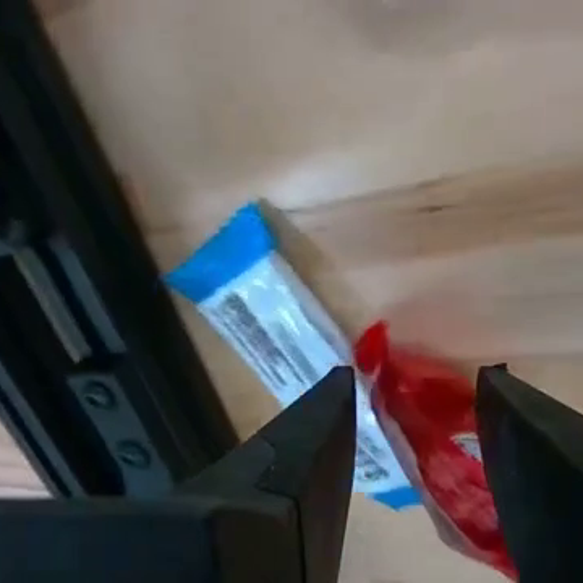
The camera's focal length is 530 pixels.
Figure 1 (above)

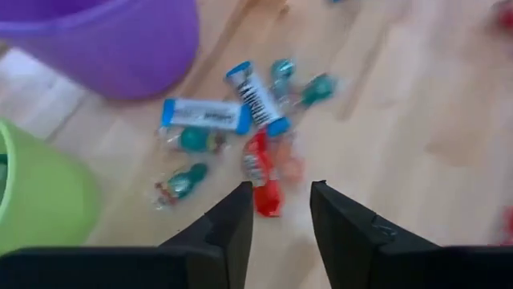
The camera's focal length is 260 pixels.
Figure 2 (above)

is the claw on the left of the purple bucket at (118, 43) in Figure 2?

no

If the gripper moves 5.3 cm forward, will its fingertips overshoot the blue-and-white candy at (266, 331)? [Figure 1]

yes

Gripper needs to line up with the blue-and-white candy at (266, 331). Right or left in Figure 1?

left

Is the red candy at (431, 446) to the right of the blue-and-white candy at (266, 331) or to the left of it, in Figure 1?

right

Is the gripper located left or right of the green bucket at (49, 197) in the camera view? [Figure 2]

right

